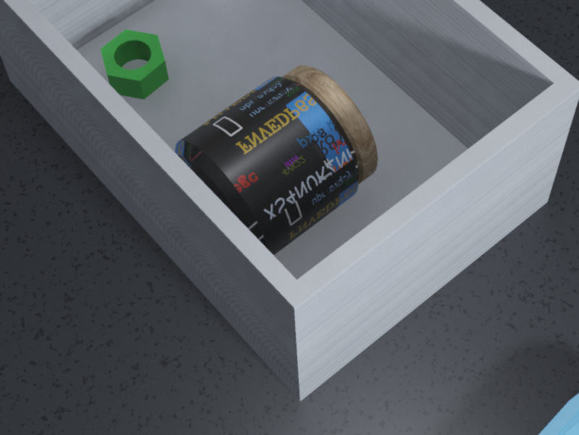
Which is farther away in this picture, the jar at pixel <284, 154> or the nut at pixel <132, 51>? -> I'd go with the nut.
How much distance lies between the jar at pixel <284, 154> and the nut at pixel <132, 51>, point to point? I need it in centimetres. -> They're about 18.2cm apart.
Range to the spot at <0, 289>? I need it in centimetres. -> Looks like 70.9cm.
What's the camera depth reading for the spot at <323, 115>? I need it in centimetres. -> Roughly 66.1cm.
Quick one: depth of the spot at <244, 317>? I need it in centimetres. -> It's about 65.3cm away.
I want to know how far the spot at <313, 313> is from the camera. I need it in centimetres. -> The spot at <313, 313> sits about 58.6cm away.
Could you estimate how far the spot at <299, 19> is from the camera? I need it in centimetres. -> Approximately 80.3cm.
